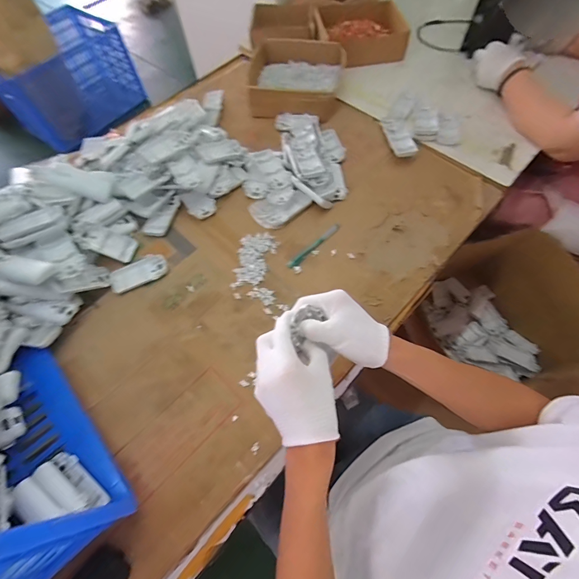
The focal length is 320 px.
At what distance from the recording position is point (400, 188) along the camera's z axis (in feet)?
2.057

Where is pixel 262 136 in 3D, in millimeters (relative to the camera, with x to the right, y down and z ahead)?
(-62, -356, 749)

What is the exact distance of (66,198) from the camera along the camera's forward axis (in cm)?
54.9

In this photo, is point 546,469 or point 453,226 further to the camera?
point 453,226

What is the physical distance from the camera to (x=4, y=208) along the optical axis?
506mm

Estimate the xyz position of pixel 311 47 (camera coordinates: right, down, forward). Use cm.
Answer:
(4.9, -55.4, 73.6)

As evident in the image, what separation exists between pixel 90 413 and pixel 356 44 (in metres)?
0.973

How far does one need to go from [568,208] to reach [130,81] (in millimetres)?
2001

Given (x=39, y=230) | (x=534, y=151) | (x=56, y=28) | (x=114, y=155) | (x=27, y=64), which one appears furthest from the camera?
(x=56, y=28)

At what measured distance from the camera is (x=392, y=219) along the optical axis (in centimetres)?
60.8

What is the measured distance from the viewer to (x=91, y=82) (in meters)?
1.695

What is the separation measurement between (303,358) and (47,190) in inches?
20.55

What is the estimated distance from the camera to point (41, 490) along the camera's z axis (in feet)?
1.260

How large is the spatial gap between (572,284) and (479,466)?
569mm

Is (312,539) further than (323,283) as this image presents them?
No

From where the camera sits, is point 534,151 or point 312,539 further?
point 534,151

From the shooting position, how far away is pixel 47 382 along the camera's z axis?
0.473m

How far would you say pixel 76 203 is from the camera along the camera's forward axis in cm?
56.2

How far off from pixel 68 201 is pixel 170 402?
0.383m

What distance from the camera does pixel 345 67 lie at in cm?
74.6

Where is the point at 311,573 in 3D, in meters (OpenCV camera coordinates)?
(0.022, 0.288, 0.326)

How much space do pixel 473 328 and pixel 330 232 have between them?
0.523 metres

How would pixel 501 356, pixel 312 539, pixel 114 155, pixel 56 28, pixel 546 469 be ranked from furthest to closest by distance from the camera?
pixel 56 28, pixel 501 356, pixel 114 155, pixel 312 539, pixel 546 469
